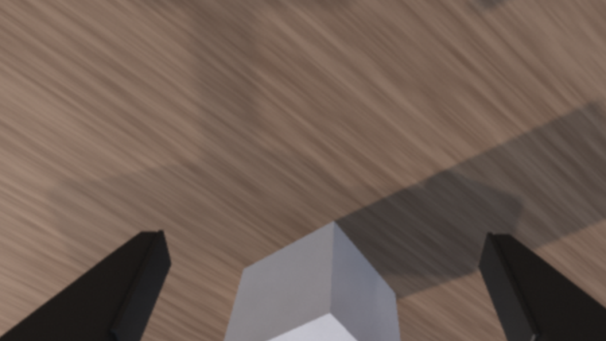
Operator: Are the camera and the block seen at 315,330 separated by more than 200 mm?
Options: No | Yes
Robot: No
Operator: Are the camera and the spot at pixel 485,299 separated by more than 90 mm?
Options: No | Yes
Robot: Yes
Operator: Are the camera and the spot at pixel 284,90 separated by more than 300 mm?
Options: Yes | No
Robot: No
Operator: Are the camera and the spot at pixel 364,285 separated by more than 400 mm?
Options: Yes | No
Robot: No
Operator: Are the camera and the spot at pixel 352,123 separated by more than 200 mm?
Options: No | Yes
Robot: No
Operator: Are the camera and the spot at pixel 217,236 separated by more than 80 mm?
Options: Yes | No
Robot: Yes
